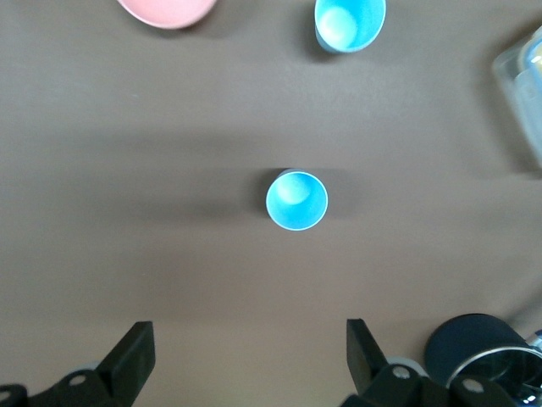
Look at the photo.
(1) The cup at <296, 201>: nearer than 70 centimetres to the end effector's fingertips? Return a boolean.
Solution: true
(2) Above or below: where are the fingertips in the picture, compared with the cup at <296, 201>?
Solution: below
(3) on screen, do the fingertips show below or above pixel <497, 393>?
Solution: above
